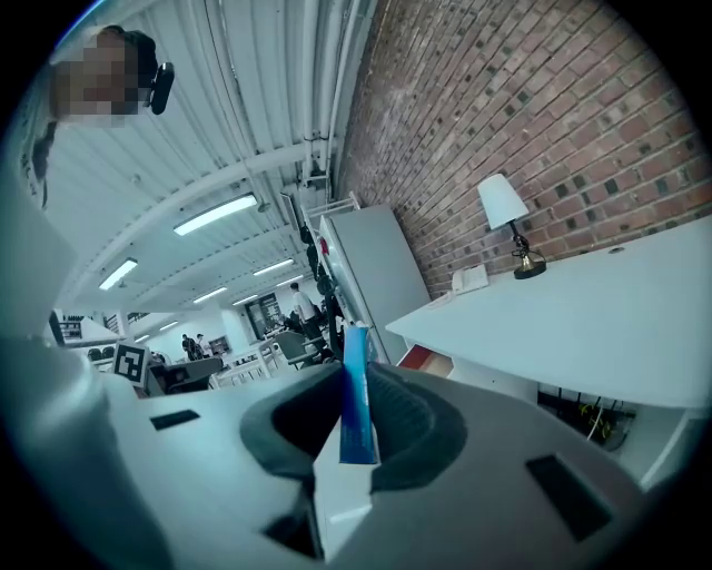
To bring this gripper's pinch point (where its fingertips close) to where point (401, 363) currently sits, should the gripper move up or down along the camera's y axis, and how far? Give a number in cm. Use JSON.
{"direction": "down", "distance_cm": 30.0}

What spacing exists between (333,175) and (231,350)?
463.0 cm

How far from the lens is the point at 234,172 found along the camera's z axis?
147.9cm

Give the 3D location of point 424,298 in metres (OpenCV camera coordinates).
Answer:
(0.514, 0.121, 1.173)

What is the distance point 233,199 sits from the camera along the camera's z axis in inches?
64.79

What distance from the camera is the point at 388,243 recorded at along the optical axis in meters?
1.18

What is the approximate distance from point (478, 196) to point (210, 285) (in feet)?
17.56

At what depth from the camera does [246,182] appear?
1862 millimetres

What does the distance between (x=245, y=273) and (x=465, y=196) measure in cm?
452.1

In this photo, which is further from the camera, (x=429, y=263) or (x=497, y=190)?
(x=429, y=263)

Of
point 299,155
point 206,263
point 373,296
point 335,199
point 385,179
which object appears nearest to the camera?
point 373,296

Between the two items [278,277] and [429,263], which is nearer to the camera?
[429,263]

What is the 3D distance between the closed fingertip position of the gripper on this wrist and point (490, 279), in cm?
84.2

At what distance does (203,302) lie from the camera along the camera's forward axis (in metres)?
3.57

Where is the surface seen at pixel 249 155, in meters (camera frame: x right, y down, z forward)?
(-1.242, -1.512, 1.516)

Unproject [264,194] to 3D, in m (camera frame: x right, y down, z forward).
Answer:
(-1.426, -1.399, 2.294)

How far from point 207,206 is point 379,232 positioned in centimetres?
254.9

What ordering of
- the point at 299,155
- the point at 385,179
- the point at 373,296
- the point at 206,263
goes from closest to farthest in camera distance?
the point at 373,296, the point at 385,179, the point at 299,155, the point at 206,263

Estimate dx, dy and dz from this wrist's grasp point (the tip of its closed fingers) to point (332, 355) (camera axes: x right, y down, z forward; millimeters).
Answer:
(-173, 539, 1179)

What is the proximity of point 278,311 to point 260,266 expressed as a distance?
4.004 feet

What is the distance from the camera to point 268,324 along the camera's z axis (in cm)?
390.5

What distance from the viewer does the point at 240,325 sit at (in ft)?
12.36

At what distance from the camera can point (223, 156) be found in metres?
1.34

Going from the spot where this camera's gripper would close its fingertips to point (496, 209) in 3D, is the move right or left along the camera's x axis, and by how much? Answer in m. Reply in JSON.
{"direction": "right", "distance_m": 0.511}

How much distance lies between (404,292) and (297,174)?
2.34 meters

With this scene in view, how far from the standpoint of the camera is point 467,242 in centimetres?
79.5

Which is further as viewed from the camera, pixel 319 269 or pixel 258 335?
pixel 258 335
